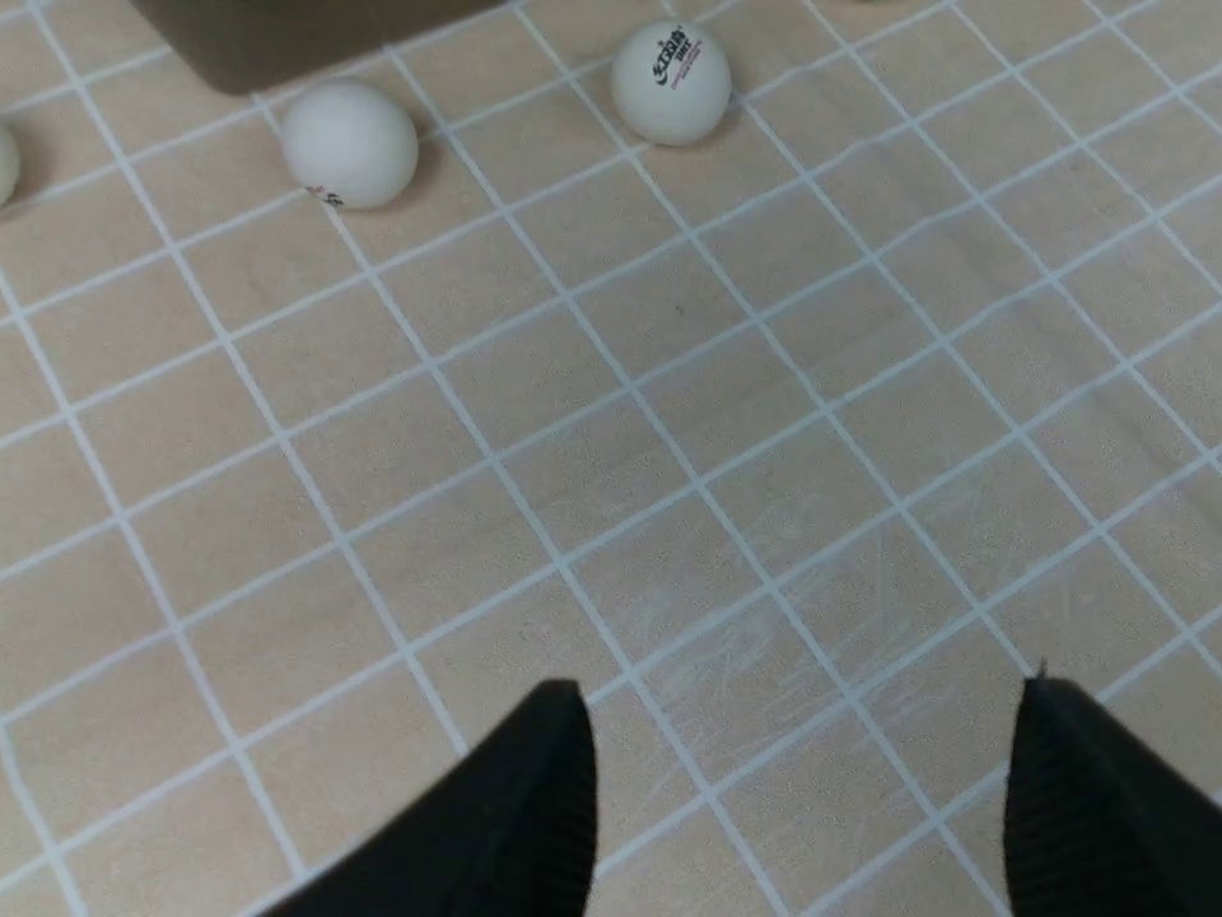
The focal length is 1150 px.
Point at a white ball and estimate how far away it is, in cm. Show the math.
Pixel: (670, 68)
Opposite edges: (611, 83), (731, 83)
Apparent span = 731 - 611 = 120 px
Physical span ≈ 4.0 cm
Depth = focal length · physical span / apparent span = 1150 · 4.0 / 120 = 38.3 cm
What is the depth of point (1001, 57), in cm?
43.5
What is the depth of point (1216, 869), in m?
0.080
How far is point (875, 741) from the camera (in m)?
0.321
